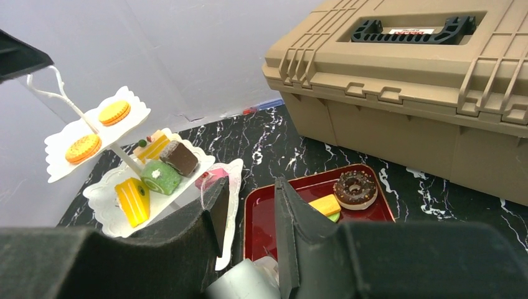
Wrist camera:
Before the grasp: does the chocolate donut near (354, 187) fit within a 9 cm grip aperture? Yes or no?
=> Yes
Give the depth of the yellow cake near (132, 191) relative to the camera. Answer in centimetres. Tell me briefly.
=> The estimated depth of the yellow cake near (132, 191) from the camera is 41.2 cm.
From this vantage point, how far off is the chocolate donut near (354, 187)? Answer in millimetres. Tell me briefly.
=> Looking through the camera, the chocolate donut near (354, 187) is about 451 mm away.
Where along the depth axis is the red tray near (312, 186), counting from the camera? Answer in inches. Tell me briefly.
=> The red tray near (312, 186) is at a depth of 19.9 in.
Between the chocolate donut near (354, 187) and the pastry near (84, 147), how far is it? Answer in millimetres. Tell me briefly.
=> Between the pastry near (84, 147) and the chocolate donut near (354, 187), the distance is 404 mm.
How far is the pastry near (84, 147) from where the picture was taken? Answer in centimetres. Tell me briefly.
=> From the lens, the pastry near (84, 147) is about 35.0 cm away.
